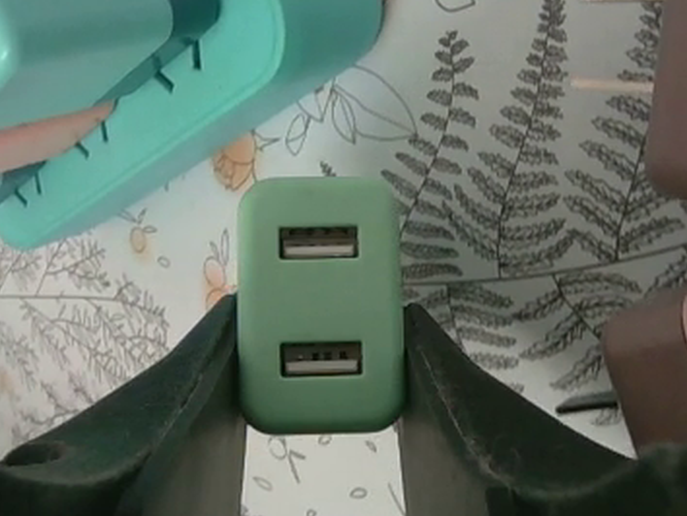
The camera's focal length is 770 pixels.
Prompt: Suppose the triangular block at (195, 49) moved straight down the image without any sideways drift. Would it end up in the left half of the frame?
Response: Yes

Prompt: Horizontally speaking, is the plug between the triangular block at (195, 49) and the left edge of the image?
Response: No

